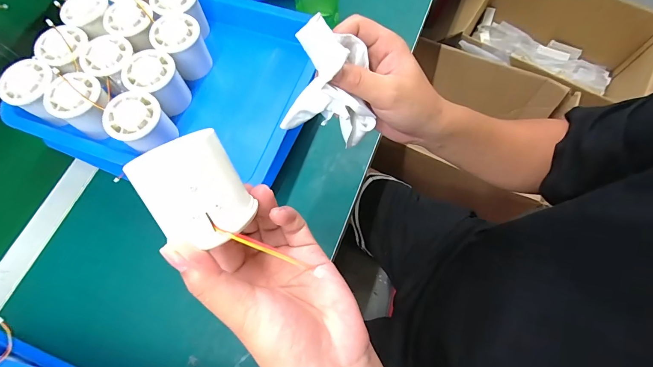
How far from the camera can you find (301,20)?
1.322ft

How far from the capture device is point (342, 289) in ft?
0.711

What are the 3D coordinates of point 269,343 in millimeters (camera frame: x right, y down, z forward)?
(-31, 89, 173)

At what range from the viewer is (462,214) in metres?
0.592

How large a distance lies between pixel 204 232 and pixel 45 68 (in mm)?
343

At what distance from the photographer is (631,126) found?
27.3cm

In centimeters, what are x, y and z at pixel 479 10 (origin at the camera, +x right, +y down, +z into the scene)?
(55.0, -62.2, 114.4)

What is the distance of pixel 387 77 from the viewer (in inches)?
10.23

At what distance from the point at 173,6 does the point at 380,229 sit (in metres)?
0.484

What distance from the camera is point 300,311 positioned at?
189 mm

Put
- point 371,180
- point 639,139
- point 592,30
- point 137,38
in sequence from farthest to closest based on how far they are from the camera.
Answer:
point 592,30
point 371,180
point 137,38
point 639,139

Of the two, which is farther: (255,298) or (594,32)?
(594,32)

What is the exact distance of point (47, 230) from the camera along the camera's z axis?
413 millimetres

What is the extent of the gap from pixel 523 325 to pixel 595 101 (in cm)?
86.0

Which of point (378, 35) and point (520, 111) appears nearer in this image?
point (378, 35)

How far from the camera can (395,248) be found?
0.606 m

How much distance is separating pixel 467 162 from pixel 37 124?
1.576 ft

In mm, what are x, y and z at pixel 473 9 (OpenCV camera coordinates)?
(547, -647, 1179)

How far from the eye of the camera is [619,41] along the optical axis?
1124mm

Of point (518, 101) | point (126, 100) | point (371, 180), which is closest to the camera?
point (126, 100)

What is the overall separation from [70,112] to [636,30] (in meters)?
1.583

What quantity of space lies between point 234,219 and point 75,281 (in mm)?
361

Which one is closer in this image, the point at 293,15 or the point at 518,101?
the point at 293,15
